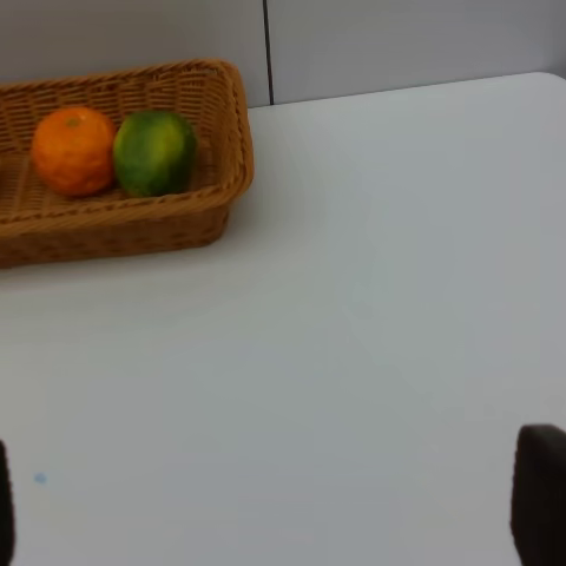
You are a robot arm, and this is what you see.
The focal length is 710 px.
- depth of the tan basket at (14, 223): 50.2 centimeters.
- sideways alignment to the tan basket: Left: 16.0 centimeters.
